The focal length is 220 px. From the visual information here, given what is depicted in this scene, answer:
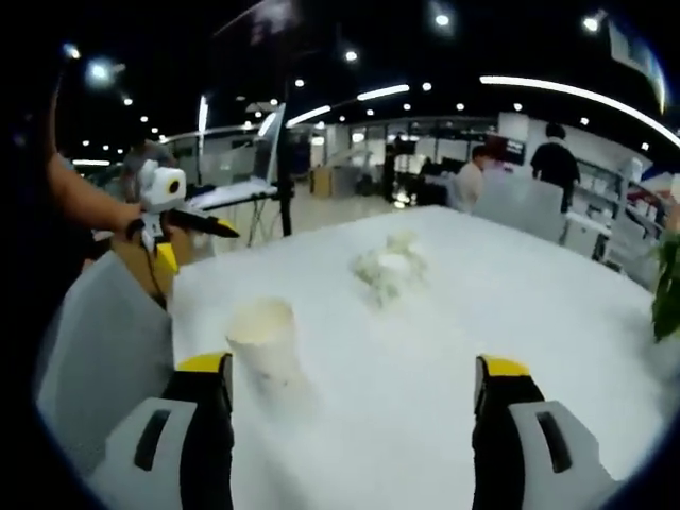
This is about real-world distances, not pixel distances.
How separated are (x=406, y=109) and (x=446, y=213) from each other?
4.796 metres

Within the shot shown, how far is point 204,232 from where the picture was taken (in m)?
0.330

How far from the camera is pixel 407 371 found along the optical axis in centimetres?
24.1

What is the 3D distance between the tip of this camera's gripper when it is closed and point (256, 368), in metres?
0.121

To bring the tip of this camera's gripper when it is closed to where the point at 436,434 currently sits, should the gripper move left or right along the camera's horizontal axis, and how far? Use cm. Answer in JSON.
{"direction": "right", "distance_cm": 7.4}

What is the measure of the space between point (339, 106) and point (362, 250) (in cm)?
545.1

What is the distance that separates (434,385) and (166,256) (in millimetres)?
354

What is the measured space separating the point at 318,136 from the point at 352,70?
206.2 centimetres

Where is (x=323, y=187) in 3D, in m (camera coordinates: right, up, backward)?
(-0.617, 1.651, -5.047)

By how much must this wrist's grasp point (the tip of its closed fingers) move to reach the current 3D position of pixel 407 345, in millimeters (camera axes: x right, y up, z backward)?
(66, -62, -153)

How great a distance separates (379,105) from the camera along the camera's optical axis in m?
4.491

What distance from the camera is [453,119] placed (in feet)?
13.211

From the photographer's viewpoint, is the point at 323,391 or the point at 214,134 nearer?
the point at 323,391

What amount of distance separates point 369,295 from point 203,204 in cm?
47.9

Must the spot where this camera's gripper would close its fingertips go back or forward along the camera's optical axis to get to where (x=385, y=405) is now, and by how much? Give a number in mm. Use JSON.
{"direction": "forward", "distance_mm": 71}

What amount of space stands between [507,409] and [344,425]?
0.176 meters

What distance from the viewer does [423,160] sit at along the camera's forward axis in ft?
14.391

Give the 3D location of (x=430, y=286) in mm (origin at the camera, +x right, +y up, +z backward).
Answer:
(158, -55, -418)

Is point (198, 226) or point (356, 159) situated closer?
point (198, 226)

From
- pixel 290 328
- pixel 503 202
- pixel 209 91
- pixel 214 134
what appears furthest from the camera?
pixel 214 134

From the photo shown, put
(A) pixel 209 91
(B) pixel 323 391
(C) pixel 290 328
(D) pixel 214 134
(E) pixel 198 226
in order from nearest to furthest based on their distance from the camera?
(C) pixel 290 328, (B) pixel 323 391, (E) pixel 198 226, (A) pixel 209 91, (D) pixel 214 134

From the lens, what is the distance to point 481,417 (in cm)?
6.4

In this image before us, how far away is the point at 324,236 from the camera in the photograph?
0.676 metres

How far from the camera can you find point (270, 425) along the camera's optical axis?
0.169 m

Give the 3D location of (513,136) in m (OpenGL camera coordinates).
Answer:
(3.421, 2.551, -3.261)

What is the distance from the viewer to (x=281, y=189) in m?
0.727

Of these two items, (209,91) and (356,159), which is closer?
(209,91)
